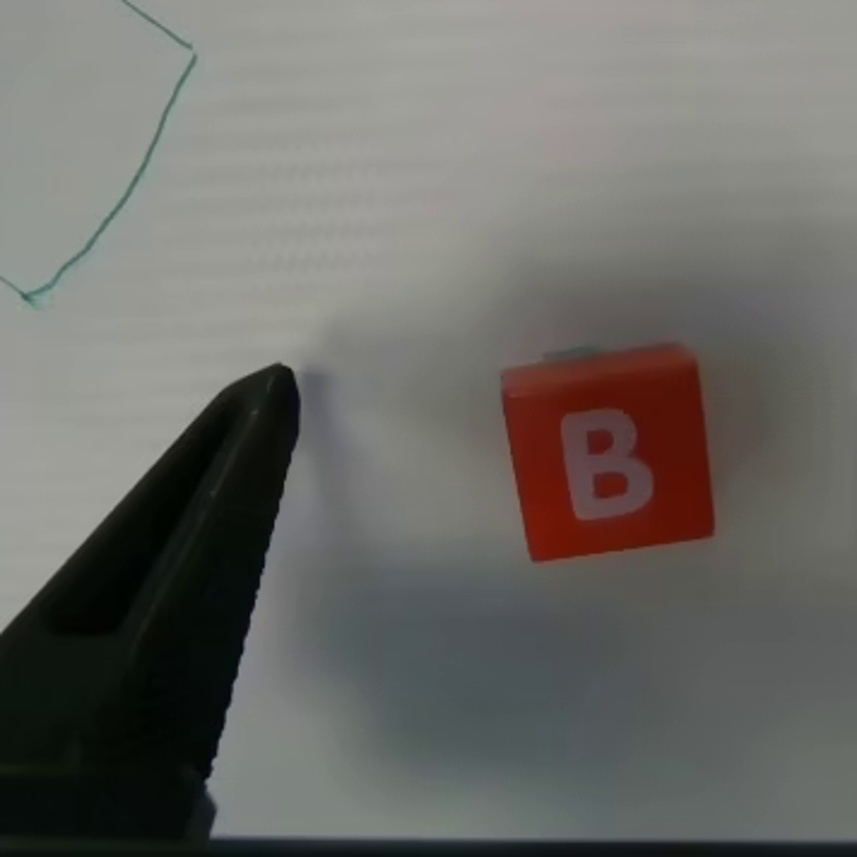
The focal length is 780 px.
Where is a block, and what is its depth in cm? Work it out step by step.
Position in the image: (603, 412)
Edges: (514, 466), (707, 437)
Span in the image = sqrt((707 - 514)^2 + (466 - 437)^2) = 195 px
True span: about 2.9 cm
Distance from the camera = focal length * true span / span in the image = 780 * 2.9 / 195 = 11.6 cm
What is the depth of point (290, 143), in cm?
12.1
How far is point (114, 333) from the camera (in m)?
0.13
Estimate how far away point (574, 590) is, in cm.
14.2
